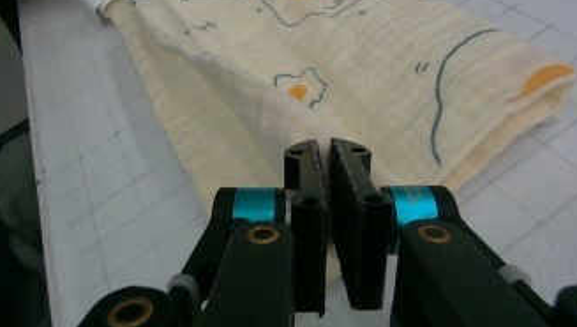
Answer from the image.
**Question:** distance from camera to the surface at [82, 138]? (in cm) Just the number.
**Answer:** 21.2

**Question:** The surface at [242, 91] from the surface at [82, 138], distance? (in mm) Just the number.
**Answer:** 108

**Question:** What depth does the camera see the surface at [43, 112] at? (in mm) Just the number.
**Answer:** 239

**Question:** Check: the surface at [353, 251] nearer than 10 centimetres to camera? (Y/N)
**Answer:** Y

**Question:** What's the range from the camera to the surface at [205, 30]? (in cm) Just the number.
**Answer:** 22.5

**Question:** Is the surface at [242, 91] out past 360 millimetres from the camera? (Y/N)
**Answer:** N

